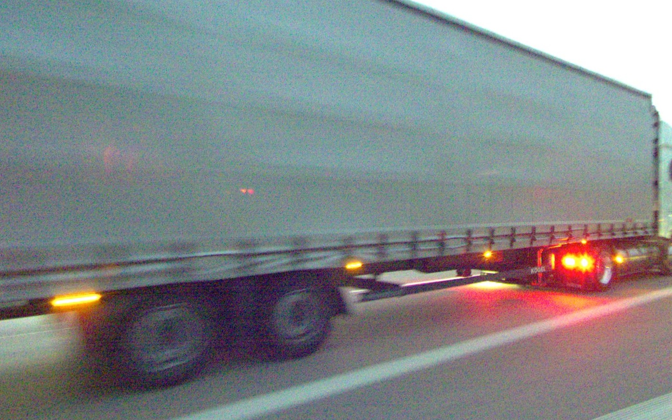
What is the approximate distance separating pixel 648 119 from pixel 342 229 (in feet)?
29.9

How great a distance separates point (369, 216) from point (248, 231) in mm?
1493

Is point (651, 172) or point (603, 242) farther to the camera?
point (651, 172)

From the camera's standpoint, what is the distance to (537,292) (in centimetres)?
777

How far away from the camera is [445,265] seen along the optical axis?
690 cm

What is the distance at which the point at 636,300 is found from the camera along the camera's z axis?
7.63 m

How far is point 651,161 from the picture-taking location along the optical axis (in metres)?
10.2

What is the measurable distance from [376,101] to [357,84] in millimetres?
320

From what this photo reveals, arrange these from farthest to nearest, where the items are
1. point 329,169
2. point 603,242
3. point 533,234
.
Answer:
1. point 603,242
2. point 533,234
3. point 329,169

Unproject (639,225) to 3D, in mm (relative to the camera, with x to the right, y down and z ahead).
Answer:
(6519, 317, 9808)

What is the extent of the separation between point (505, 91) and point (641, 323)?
11.7ft

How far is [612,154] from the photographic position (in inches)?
352

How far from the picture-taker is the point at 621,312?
679 centimetres

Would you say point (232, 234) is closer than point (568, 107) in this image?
Yes

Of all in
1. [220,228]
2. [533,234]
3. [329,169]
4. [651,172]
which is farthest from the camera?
[651,172]

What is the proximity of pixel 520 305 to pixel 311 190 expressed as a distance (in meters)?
4.30

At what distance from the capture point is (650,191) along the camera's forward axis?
398 inches

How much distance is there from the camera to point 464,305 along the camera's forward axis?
743 centimetres

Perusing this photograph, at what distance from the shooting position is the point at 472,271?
737 cm

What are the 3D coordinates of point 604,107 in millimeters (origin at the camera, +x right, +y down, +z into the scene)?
(5123, -1873, 8763)

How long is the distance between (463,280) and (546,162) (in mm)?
2635

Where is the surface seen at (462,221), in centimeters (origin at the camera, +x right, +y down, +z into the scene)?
(169, 15, 629)

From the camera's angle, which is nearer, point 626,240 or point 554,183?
point 554,183
